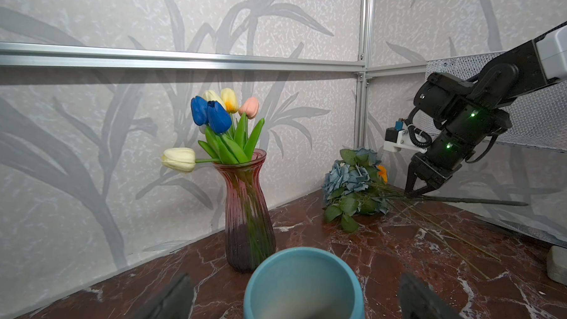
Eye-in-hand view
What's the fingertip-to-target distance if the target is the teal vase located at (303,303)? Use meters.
0.087

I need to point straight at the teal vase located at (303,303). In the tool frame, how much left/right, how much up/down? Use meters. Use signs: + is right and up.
(0.007, -0.077)

